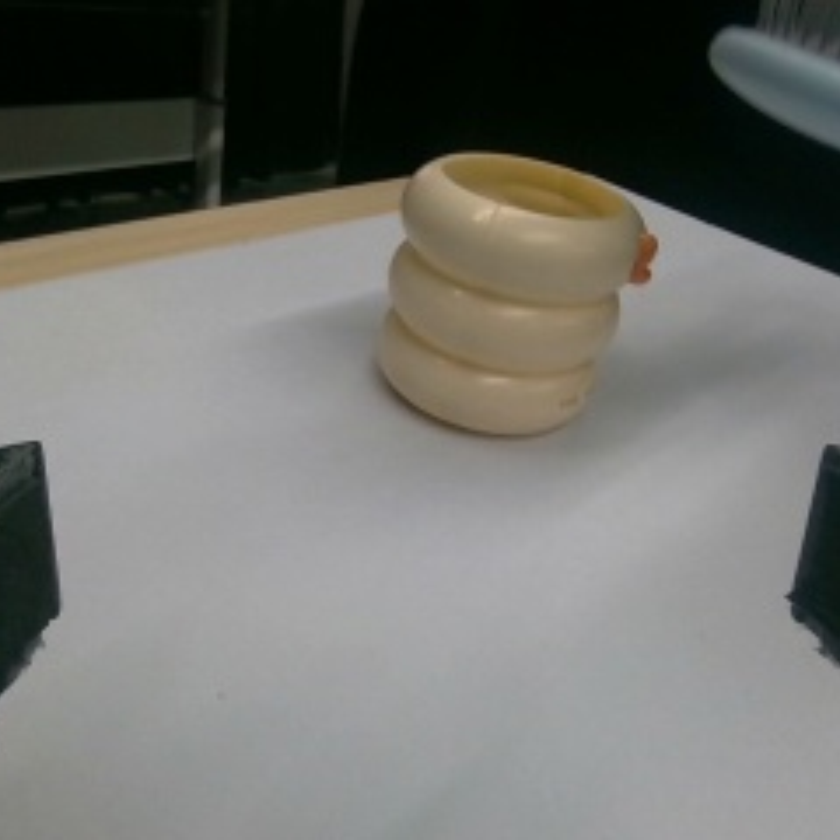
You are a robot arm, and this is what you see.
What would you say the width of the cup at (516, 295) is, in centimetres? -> 9.7
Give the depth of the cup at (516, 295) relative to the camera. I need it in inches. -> 11.6
